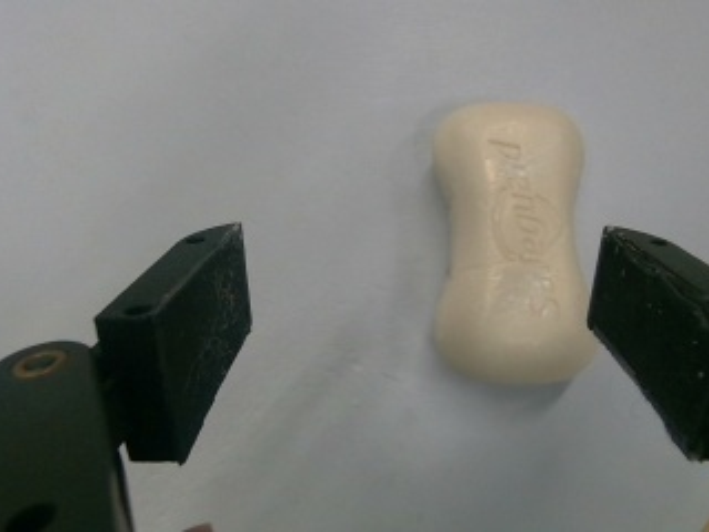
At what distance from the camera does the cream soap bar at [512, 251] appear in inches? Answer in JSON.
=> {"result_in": 5.6}
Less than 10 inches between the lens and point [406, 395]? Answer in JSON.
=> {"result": true}
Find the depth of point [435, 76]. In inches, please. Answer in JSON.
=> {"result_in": 7.5}
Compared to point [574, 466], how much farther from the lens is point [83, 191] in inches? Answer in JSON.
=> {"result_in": 1.1}
